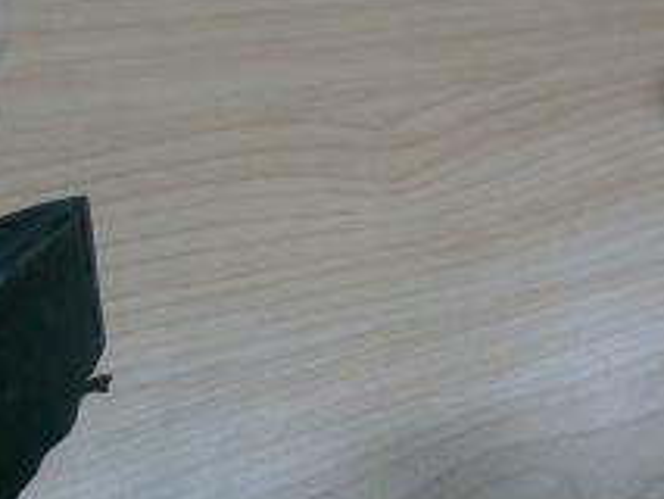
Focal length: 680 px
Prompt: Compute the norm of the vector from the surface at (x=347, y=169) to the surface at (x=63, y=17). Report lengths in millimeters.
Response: ~146 mm

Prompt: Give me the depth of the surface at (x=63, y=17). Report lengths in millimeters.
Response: ~266 mm

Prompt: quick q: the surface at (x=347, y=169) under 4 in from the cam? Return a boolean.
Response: False

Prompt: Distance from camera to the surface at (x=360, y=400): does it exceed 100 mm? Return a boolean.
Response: True

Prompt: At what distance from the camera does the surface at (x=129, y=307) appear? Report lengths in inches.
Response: ~6.5 in

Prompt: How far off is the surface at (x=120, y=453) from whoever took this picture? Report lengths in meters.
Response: ~0.140 m

